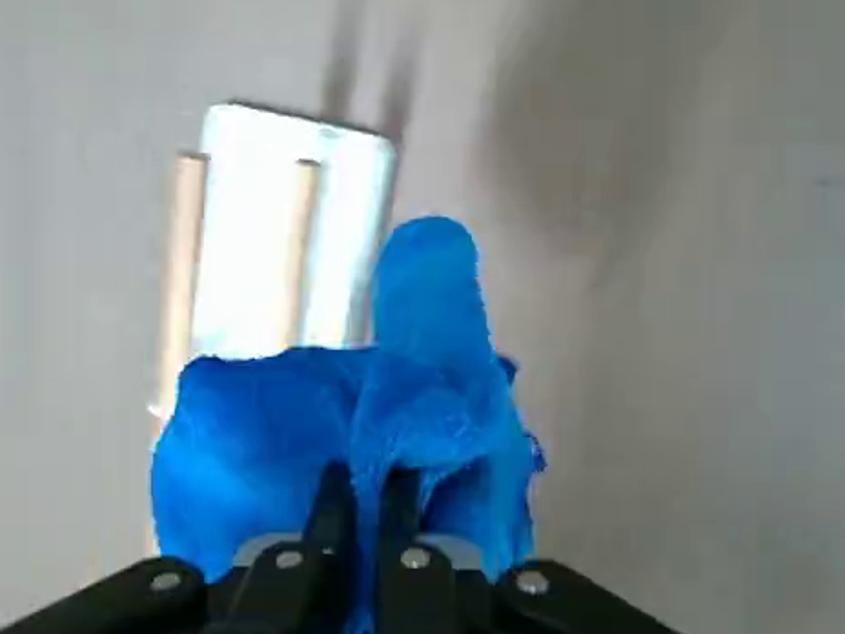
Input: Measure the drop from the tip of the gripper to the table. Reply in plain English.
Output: To bring its tips level with the table, the hand must descend 270 millimeters.
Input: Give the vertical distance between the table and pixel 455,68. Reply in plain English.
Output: Pixel 455,68 is 0 millimeters above the table.
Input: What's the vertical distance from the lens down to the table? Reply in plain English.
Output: The lens's height over the table is 399 millimeters.
